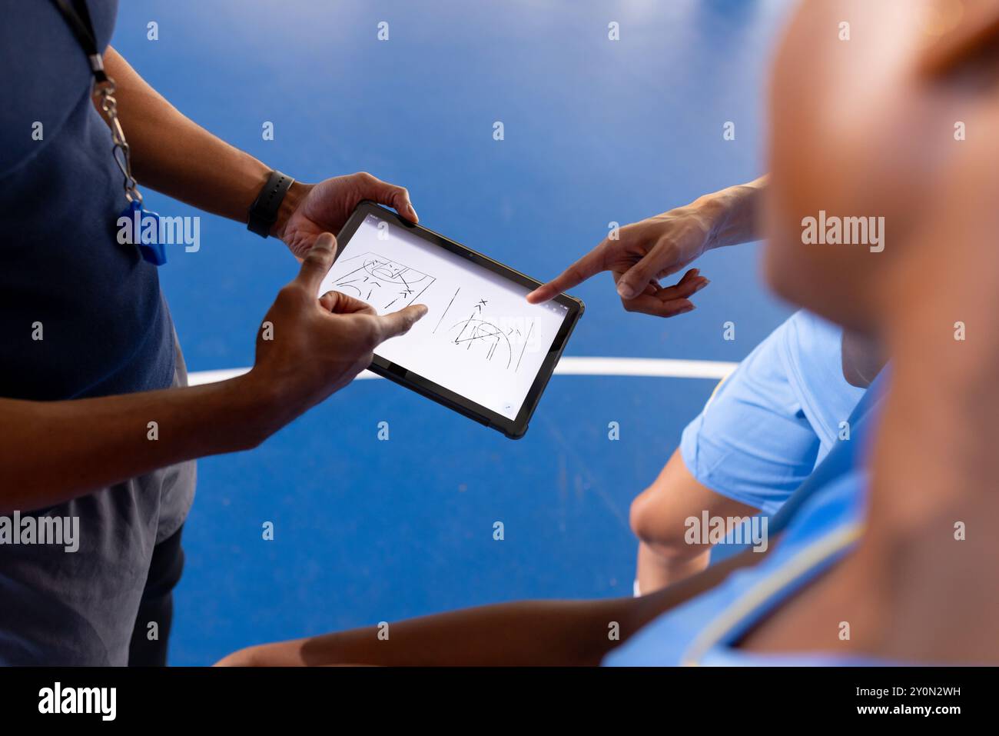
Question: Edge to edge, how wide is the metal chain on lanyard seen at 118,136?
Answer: 1.1 centimetres

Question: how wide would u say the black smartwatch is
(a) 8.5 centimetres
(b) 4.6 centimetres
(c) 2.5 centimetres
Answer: c

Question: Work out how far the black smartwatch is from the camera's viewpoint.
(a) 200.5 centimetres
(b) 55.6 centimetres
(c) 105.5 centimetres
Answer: c

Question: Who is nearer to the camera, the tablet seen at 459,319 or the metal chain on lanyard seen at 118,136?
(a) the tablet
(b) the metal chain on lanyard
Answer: b

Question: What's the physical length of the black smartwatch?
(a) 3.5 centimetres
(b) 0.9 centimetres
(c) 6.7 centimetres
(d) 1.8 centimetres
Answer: c

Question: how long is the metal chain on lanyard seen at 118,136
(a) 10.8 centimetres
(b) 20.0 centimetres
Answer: a

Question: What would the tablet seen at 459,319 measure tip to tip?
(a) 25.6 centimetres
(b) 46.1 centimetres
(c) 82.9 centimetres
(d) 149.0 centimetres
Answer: a

